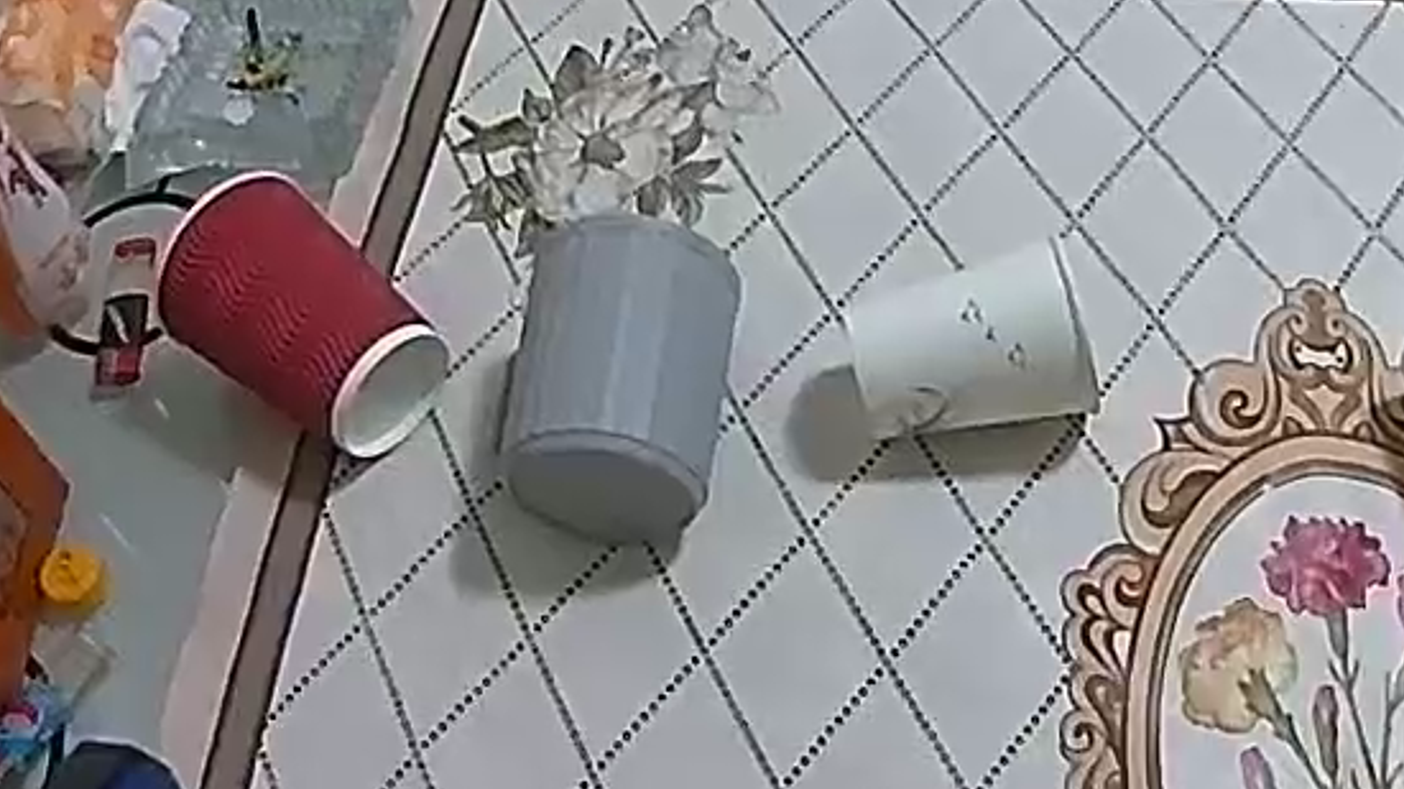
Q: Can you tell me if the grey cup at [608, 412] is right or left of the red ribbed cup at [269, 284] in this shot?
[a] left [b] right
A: [b]
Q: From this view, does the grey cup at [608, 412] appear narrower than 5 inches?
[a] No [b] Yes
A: [b]
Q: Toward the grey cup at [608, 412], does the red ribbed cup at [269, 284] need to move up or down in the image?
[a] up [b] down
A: [b]
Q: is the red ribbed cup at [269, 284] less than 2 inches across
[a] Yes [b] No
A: [b]
